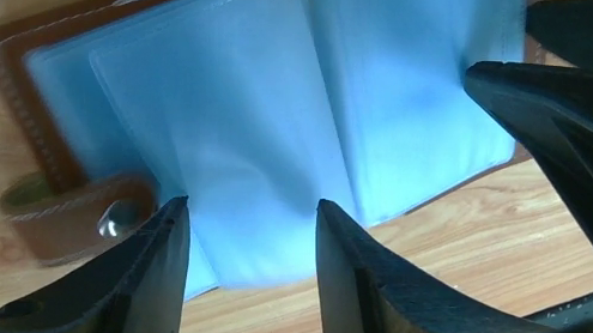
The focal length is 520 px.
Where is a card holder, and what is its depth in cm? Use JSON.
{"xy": [244, 85], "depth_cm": 13.8}
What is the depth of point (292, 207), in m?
0.163
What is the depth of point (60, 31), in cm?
12.4
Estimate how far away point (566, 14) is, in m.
0.140
